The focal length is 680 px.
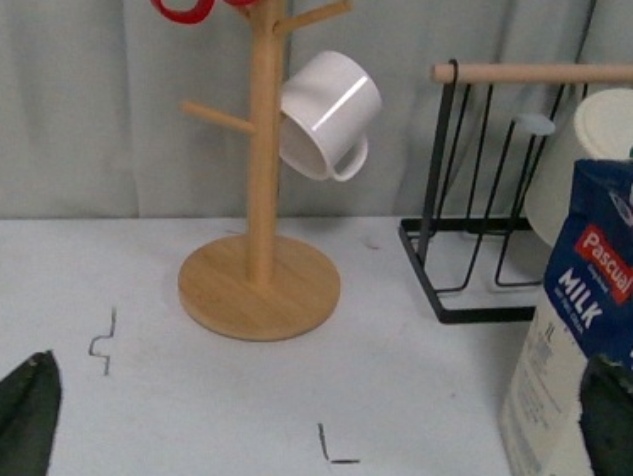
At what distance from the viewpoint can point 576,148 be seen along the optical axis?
17.51 inches

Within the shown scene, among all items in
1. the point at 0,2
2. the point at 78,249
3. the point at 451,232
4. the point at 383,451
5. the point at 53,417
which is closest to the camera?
the point at 53,417

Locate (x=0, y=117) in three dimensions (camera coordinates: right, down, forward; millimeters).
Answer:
(-248, -94, 506)

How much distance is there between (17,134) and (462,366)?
38.2cm

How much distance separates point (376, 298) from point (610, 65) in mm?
241

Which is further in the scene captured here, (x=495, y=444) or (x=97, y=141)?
(x=97, y=141)

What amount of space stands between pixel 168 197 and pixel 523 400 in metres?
0.337

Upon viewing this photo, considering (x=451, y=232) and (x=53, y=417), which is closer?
(x=53, y=417)

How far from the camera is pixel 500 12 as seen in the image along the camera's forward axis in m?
0.531

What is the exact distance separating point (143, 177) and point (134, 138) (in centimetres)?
4.1

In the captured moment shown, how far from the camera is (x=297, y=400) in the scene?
0.439 meters

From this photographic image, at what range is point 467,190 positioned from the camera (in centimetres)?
60.3

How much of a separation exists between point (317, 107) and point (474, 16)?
0.164 m

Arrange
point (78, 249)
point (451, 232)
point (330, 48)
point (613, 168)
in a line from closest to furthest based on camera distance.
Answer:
point (613, 168)
point (330, 48)
point (78, 249)
point (451, 232)

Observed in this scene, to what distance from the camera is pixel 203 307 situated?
0.487 m

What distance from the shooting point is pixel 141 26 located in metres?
0.472

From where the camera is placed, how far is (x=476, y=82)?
1.583 ft

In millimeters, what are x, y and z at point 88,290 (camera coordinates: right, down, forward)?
(-178, 41, 514)

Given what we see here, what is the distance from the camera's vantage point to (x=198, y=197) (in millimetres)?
592

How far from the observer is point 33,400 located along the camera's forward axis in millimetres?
86

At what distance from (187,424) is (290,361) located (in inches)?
3.45

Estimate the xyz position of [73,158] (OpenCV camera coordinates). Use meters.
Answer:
(-0.202, -0.066, 0.545)

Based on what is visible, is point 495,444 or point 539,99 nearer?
point 495,444
